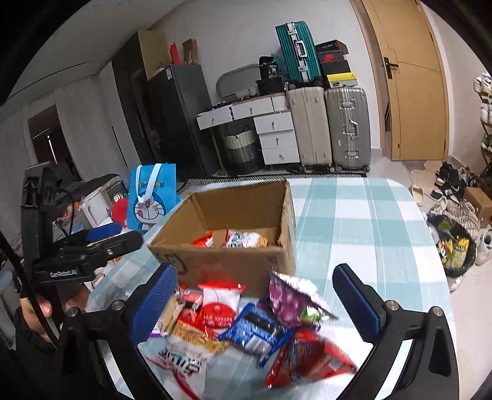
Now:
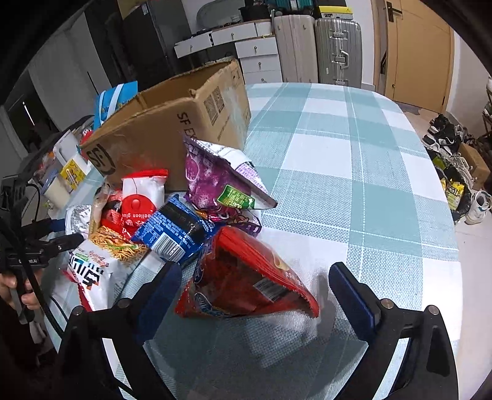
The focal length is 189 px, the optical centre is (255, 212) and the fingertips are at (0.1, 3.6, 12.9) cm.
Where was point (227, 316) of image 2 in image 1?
[307, 382]
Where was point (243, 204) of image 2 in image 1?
[316, 319]
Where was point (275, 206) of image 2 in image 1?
[334, 318]
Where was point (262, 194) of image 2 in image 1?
[327, 312]
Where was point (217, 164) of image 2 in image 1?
[297, 293]
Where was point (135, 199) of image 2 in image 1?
[217, 305]
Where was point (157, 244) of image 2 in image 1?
[250, 344]
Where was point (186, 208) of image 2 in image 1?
[268, 317]
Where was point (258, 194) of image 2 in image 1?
[324, 312]
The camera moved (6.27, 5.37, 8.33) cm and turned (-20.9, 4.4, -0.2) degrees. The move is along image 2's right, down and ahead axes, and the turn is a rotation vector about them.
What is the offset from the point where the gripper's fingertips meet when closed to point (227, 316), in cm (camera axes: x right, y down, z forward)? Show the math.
In image 1: (307, 382)
Lens distortion: too large to triangulate
Depth by eye: about 11.7 cm
Right of the camera: about -1.9 cm
Down from the camera: about 7.3 cm
Offset = (right, down, depth) - fingertips = (-1.9, 7.3, 11.7) - (0.1, 3.6, 12.9) = (-2.0, 3.7, -1.2) cm
Between the fingers? no
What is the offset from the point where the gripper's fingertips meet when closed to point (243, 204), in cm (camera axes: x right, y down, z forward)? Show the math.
In image 1: (316, 319)
Lens distortion: too large to triangulate
Depth by eye: about 13.4 cm
Right of the camera = (x - centre x) * depth / focal length = (243 - 255) * 13.4 / 189 = -0.9 cm
Down from the camera = (y - centre y) * depth / focal length = (204 - 212) * 13.4 / 189 = -0.6 cm
Offset = (right, down, depth) - fingertips = (-0.9, -0.6, 13.4) - (0.1, 3.6, 12.9) = (-1.0, -4.2, 0.5) cm
Between the fingers? no
